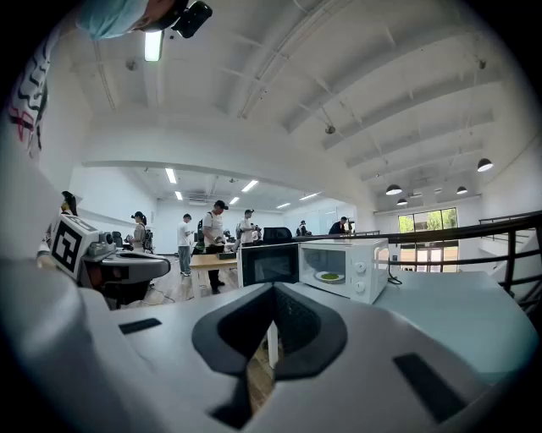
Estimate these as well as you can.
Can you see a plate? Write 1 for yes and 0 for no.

1

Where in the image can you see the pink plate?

There isn't a pink plate in this view.

